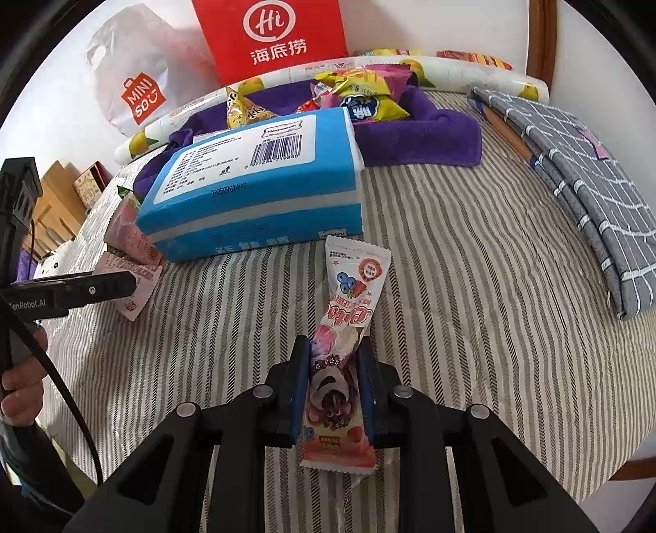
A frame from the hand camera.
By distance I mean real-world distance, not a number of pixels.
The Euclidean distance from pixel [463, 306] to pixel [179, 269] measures 202 mm.
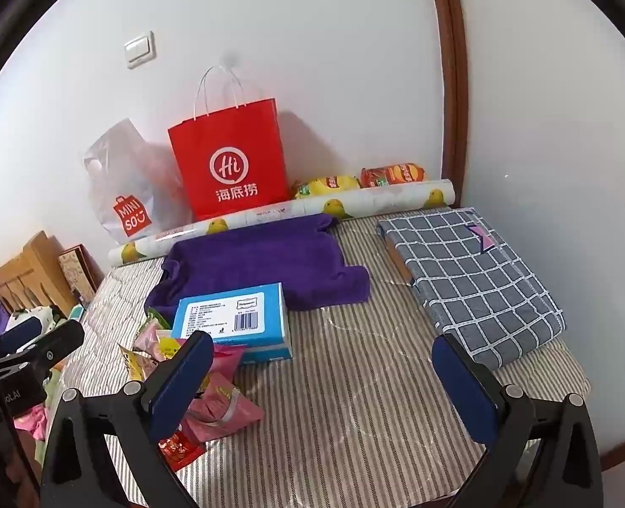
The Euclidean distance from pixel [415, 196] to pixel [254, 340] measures 458 mm.
